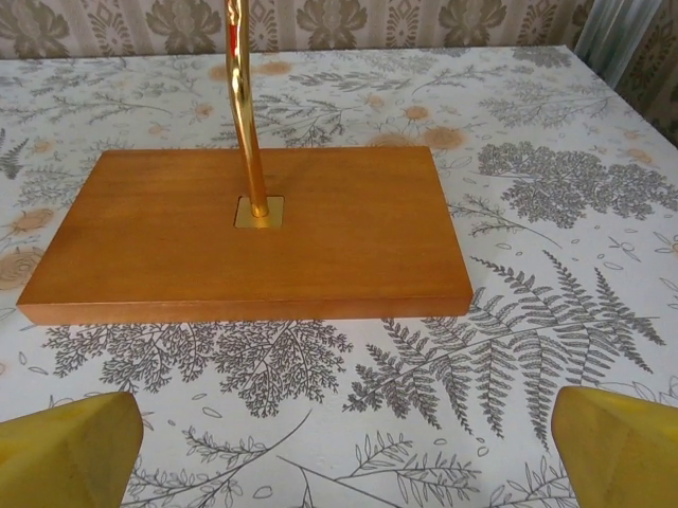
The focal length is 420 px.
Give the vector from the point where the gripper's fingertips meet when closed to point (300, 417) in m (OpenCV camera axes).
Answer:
(-0.019, 0.033, 0.079)

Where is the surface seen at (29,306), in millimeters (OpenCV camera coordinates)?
(-144, 24, 188)

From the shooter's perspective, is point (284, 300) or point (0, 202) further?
point (0, 202)

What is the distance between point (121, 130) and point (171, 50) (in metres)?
0.15

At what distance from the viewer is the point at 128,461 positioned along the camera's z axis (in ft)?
0.30

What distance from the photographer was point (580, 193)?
0.27m

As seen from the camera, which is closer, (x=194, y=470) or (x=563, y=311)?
(x=194, y=470)

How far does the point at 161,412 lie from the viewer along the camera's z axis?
0.567ft

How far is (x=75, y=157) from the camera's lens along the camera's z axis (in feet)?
0.95

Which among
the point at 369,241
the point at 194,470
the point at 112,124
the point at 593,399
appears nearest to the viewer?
the point at 593,399

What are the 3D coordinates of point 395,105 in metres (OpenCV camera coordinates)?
(0.044, -0.123, 0.342)

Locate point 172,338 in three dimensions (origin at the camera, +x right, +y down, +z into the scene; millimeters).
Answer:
(-81, 40, 196)

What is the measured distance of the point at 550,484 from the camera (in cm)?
15.8

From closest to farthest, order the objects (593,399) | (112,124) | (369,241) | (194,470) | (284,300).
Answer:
(593,399)
(194,470)
(284,300)
(369,241)
(112,124)

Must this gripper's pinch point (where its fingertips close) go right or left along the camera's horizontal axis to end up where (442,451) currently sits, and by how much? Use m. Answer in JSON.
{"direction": "right", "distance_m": 0.039}

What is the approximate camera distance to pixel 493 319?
206 mm

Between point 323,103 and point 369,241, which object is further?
point 323,103

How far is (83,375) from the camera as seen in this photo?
18.3 cm

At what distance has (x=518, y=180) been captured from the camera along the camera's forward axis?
28.0cm

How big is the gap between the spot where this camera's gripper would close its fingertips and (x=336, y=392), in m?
0.09

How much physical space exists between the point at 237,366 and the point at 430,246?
0.368ft

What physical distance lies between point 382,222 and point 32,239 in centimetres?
20.2

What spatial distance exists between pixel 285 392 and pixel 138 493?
0.07m

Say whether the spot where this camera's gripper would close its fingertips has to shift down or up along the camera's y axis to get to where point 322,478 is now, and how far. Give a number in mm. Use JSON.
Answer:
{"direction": "down", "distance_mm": 51}

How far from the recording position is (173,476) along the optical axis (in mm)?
157

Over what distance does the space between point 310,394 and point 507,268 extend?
128 millimetres

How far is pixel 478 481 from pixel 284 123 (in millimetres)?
268
